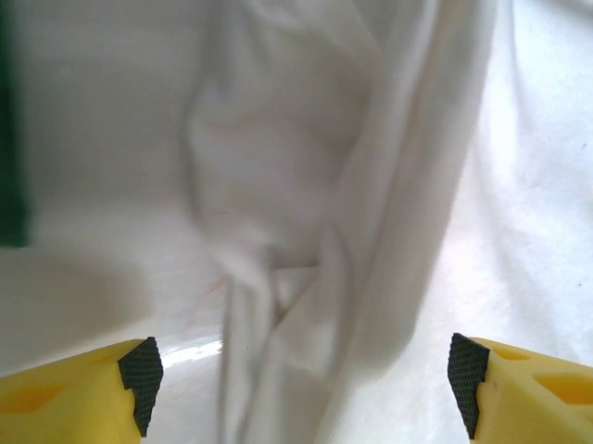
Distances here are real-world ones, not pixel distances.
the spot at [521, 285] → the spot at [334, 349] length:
10.5 centimeters
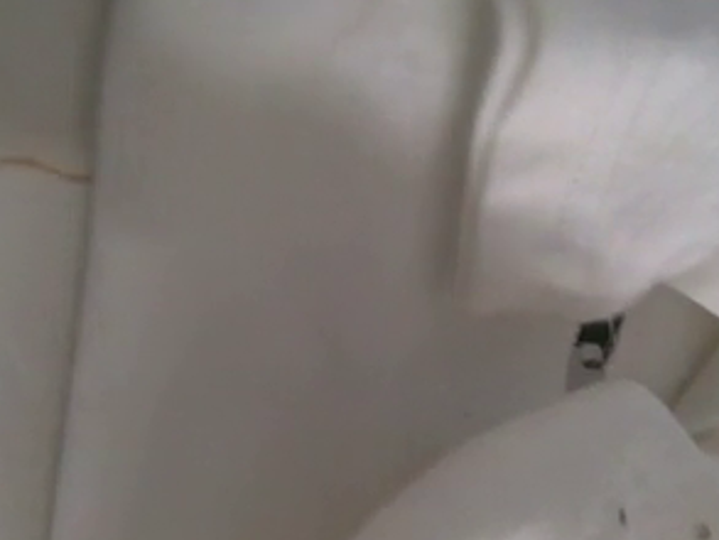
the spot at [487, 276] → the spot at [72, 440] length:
6.8 centimeters
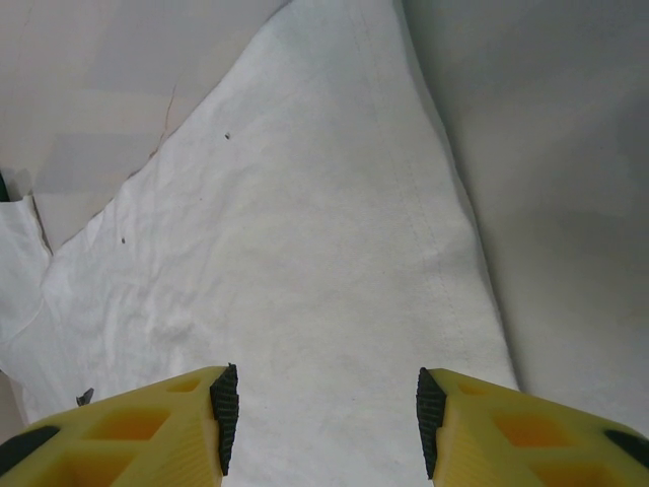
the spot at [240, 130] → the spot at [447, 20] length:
9.5 centimeters
